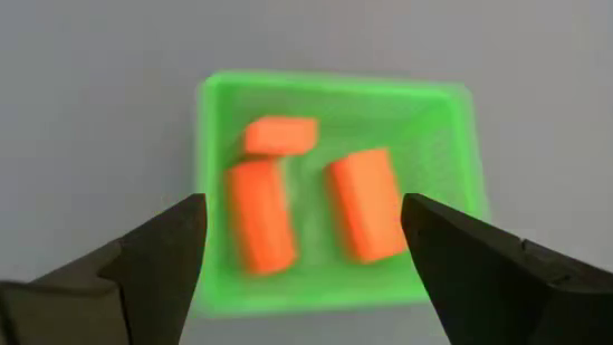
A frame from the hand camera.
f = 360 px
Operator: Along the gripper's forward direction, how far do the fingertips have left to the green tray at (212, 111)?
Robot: 75 mm
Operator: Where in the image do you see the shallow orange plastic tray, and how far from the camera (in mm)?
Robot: I'd need a view that shows the shallow orange plastic tray, and this one doesn't.
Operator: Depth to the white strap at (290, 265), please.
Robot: No white strap in view, so I can't say.
